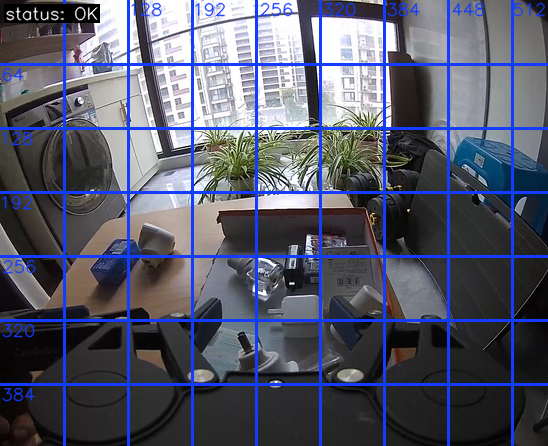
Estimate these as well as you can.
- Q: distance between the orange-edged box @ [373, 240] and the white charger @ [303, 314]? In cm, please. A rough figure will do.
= 13
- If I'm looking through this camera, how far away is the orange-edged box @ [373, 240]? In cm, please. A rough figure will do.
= 31
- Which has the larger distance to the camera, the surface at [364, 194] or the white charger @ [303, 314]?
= surface at [364, 194]
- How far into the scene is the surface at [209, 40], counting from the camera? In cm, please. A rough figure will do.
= 139
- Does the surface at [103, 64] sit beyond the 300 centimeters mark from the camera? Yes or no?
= No.
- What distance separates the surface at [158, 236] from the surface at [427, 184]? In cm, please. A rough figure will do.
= 81
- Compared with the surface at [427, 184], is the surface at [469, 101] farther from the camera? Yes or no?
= Yes.
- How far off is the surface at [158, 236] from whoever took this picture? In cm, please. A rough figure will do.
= 38
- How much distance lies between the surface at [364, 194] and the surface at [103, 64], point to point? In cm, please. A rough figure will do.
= 206
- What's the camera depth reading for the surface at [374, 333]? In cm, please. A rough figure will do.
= 8
